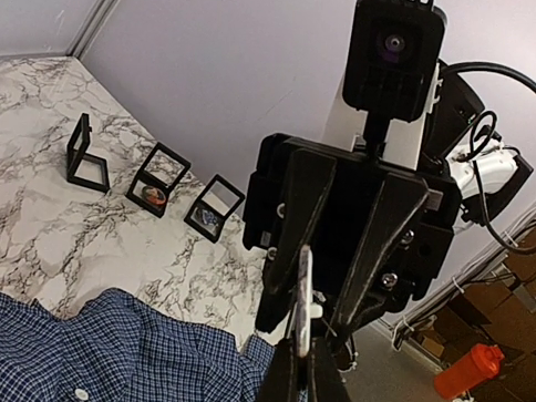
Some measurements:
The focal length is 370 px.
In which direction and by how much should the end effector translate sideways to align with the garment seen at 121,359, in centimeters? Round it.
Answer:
17 cm to the left, more or less.
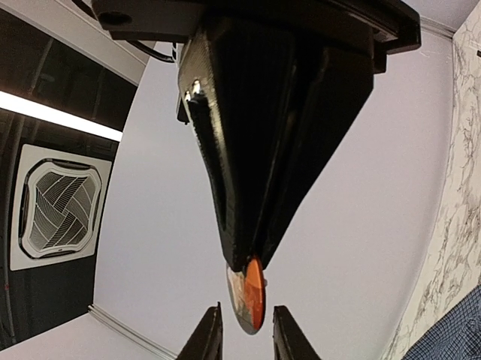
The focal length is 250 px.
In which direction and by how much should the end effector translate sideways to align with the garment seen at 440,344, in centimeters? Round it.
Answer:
33 cm to the right, more or less.
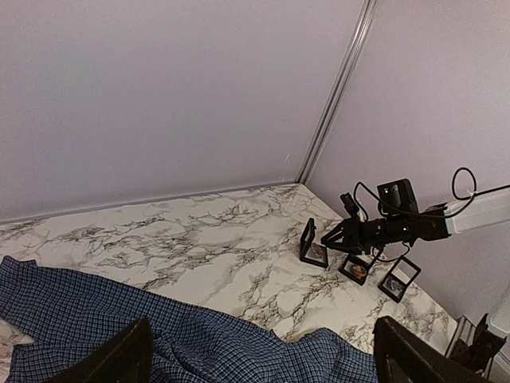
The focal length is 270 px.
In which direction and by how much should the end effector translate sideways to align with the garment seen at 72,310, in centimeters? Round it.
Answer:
29 cm to the left, more or less.
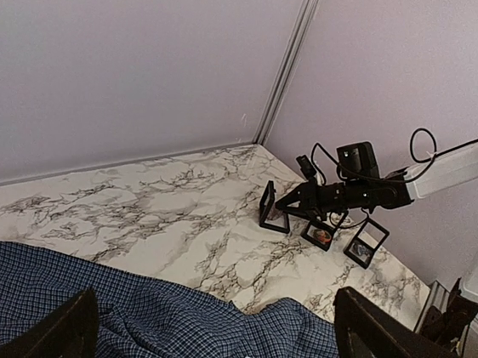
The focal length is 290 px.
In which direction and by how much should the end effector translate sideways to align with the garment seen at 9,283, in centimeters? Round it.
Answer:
30 cm to the left, more or less.
